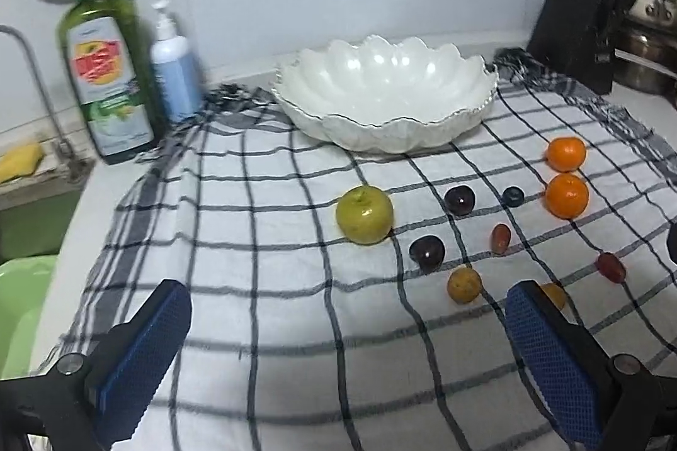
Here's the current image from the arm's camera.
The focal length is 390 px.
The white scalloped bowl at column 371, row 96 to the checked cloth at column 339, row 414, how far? Somewhere around 0.431 m.
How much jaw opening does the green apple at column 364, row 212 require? Close to 0.047 m.
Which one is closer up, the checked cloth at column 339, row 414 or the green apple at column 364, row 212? That's the checked cloth.
